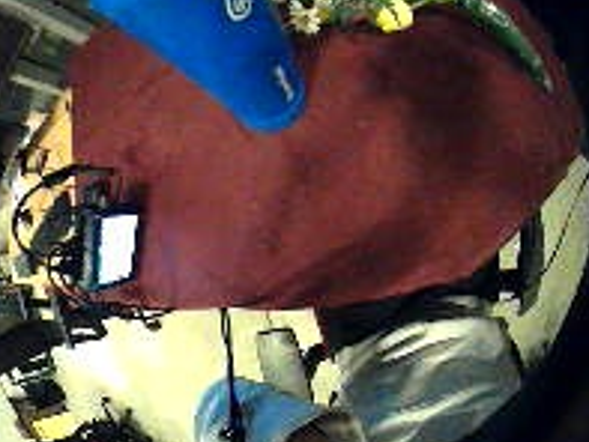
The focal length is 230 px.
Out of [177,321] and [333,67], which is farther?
[177,321]

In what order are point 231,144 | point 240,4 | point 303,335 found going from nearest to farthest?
point 240,4, point 231,144, point 303,335

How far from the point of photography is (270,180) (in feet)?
1.051

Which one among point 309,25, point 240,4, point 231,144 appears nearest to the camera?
point 240,4

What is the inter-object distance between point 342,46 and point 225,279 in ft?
1.258

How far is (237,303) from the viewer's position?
1.183ft

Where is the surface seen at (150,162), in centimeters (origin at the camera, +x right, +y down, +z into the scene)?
(-25.9, -10.4, 36.3)

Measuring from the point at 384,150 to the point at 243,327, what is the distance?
1210 millimetres

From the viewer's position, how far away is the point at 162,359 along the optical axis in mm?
1388

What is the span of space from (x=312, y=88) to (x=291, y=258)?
9.14 inches

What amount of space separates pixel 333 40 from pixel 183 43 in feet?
0.798

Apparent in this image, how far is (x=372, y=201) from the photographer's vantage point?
0.298 metres

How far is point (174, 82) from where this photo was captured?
32.6cm

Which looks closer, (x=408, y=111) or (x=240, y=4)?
(x=240, y=4)

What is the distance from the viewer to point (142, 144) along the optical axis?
1.188ft

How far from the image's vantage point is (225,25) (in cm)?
10.8

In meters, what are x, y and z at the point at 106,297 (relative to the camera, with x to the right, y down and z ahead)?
(-0.444, 0.216, 0.446)

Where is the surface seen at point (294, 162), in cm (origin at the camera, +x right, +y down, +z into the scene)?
(0.2, -7.6, 30.9)

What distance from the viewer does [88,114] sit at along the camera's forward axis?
39.0 cm

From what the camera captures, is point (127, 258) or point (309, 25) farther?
point (127, 258)

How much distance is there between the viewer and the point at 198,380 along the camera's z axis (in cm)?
133.8

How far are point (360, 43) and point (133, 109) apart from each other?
430 millimetres

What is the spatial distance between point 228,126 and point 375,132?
205mm
